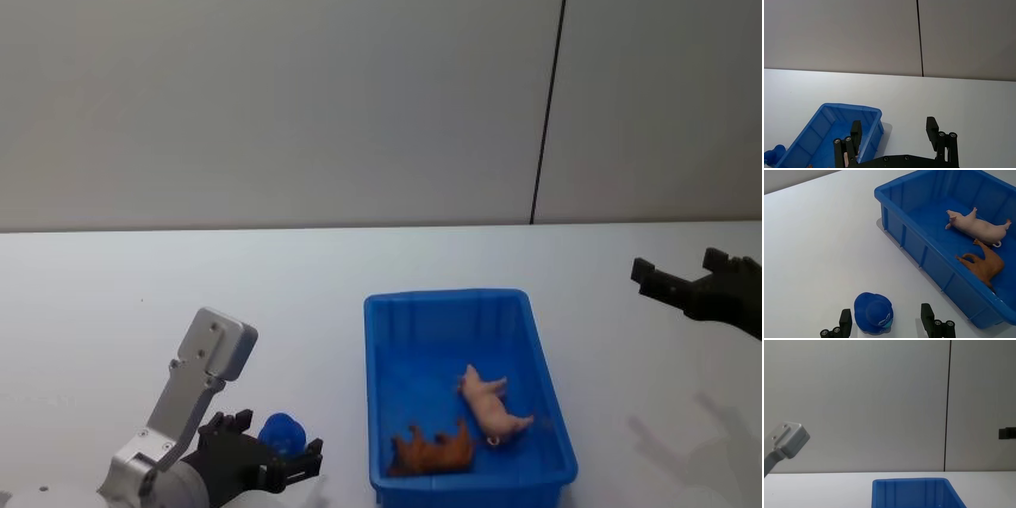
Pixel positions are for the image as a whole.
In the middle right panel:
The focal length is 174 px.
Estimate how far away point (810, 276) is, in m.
0.254
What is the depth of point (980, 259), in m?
0.243
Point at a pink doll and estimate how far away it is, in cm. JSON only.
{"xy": [976, 226], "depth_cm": 26.4}
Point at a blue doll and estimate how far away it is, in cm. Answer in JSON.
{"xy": [873, 312], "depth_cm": 18.1}
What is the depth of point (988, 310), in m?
0.171
